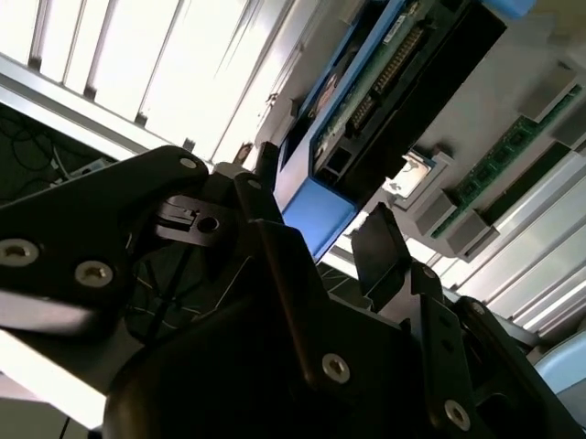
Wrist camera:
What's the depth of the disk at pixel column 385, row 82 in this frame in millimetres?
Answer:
112 mm
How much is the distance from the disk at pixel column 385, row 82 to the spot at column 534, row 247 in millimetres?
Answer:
295 mm
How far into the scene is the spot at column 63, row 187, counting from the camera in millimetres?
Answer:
78 mm
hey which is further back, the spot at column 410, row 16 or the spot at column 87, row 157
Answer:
the spot at column 87, row 157
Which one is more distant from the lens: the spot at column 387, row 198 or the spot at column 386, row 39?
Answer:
the spot at column 387, row 198
